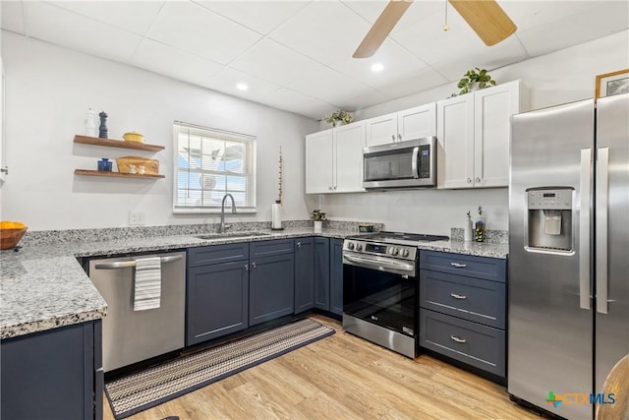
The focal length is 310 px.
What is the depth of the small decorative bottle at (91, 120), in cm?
249.2
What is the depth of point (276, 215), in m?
3.75
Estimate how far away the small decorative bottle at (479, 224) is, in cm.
273.8
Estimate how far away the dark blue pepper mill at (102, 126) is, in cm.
255.1
